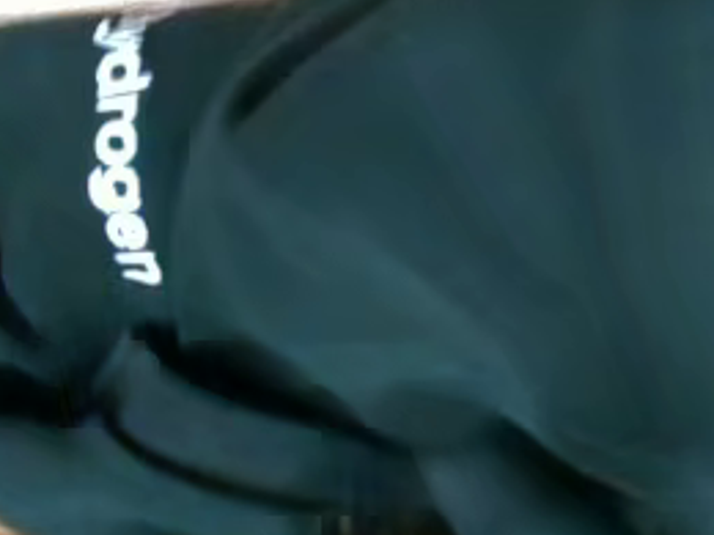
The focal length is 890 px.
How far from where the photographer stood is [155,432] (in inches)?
7.73

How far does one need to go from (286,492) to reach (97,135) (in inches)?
3.33

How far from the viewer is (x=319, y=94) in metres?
0.14

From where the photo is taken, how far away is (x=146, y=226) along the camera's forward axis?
184 mm

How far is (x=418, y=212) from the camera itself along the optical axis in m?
0.14

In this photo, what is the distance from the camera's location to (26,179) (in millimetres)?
198

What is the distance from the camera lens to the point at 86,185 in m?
0.19

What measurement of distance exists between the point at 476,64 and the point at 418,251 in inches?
1.23

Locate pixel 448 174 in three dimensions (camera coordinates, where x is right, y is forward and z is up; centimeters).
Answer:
(1.5, 14.0, 1.5)

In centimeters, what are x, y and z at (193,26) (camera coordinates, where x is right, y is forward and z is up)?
(-3.2, 17.7, 4.8)

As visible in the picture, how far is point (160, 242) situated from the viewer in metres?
0.18

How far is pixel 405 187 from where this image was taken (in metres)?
0.14

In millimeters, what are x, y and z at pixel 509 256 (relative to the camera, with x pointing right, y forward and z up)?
(25, 144, 2)

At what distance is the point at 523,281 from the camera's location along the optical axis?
0.14 m
